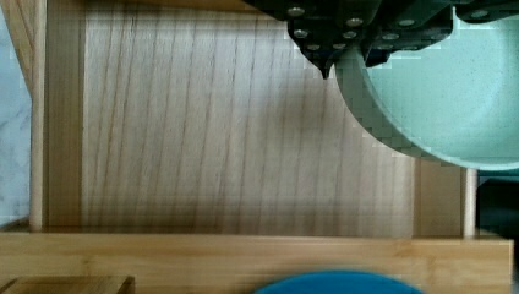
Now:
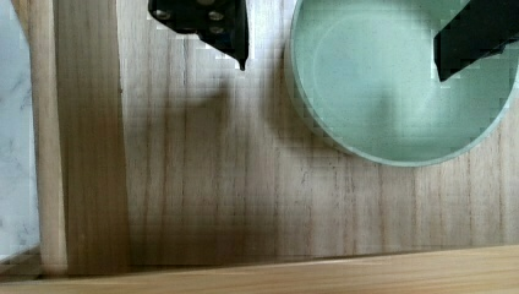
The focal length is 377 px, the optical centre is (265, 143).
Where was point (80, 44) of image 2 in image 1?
[57, 113]
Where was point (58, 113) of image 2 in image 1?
[42, 154]
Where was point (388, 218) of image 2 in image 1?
[242, 217]
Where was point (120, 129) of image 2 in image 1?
[80, 151]
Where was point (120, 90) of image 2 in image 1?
[82, 127]
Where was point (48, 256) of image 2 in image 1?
[32, 221]
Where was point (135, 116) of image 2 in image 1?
[90, 143]
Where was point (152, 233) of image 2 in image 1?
[95, 214]
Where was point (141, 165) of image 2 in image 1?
[91, 173]
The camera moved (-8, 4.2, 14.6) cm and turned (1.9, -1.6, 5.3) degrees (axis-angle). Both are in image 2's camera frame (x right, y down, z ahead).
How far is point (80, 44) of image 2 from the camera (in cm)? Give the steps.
Match in image 1: (57, 113)
Lens distortion: small
Without the rotation = (57, 113) rotated by (-1.9, 1.6, -5.3) degrees = (69, 144)
Disparity in y = 144 - 44 = 100 px
Pixels from centre = 144 - 143 = 1 px
Depth = (focal length * move down - pixels from centre * move ahead) / disparity = (377 * 4.2 - 1 * 14.6) / 100 = (1583.4 - 14.6) / 100 = 1568.8 / 100 = 15.7 cm
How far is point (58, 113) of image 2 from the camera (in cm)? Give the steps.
Match in image 1: (42, 154)
Lens distortion: small
Without the rotation = (42, 154) rotated by (-1.9, 1.6, -5.3) degrees = (58, 186)
Disparity in y = 186 - 113 = 73 px
Pixels from centre = 186 - 143 = 43 px
Depth = (focal length * move down - pixels from centre * move ahead) / disparity = (377 * 4.2 - 43 * 14.6) / 73 = (1583.4 - 627.8) / 73 = 955.6 / 73 = 13.1 cm
